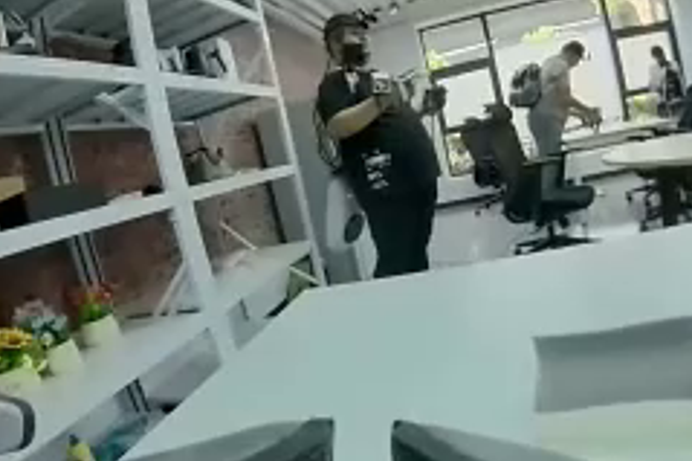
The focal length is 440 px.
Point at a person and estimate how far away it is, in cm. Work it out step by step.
Pixel: (374, 175)
Edge pixels: (340, 158), (421, 127)
Size in pixels = sqrt((421 - 340)**2 + (158 - 127)**2) = 87 px
Actual size ~ 39.9 cm
Distance from the camera = focal length * actual size / size in pixels = 440 * 39.9 / 87 = 201.8 cm
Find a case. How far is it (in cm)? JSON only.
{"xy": [644, 363], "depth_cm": 33.5}
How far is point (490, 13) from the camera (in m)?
5.277
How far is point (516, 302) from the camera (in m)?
0.572
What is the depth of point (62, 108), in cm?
142.9
